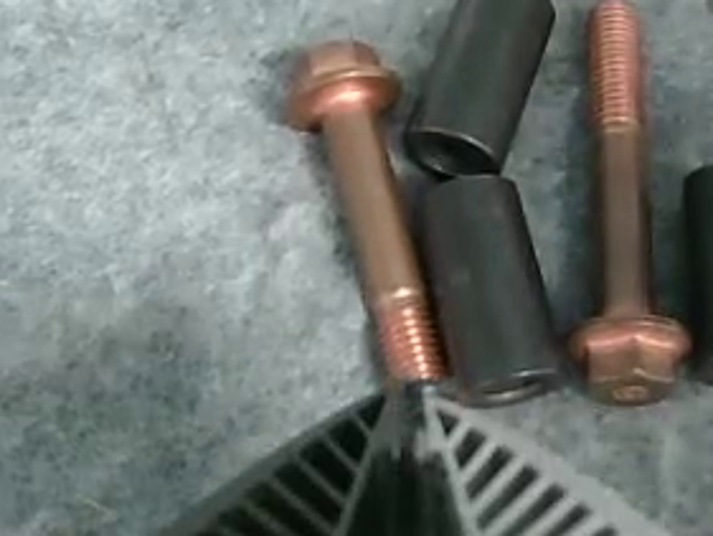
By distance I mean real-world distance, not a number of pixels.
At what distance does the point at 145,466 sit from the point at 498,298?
0.198 feet

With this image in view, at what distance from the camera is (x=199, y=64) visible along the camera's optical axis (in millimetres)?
210

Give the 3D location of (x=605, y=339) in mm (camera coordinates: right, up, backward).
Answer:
(38, -11, -172)

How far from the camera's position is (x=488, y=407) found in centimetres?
18.1

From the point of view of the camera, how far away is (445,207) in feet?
0.598

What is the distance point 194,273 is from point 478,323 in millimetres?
50

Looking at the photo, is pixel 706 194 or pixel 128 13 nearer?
pixel 706 194

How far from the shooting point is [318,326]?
190 mm

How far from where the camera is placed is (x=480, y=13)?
19.4 centimetres

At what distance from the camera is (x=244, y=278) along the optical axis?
0.637 feet

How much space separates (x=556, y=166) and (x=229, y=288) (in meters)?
0.060

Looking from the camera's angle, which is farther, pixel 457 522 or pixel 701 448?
pixel 701 448

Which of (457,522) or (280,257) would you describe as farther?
(280,257)

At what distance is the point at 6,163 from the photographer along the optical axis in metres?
0.205

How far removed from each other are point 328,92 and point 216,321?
42mm

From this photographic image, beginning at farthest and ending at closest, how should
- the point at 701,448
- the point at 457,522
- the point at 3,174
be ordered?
the point at 3,174 > the point at 701,448 > the point at 457,522

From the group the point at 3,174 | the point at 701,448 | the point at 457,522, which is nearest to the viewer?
the point at 457,522

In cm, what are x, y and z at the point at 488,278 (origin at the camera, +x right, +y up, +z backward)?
(2.1, -0.2, -17.7)

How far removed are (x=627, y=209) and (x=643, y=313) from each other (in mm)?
20

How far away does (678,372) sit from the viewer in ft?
0.600

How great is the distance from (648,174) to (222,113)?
0.076 m

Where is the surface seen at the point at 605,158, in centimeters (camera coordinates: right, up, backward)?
(4.2, 1.9, -19.0)

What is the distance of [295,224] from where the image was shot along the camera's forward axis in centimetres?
19.7
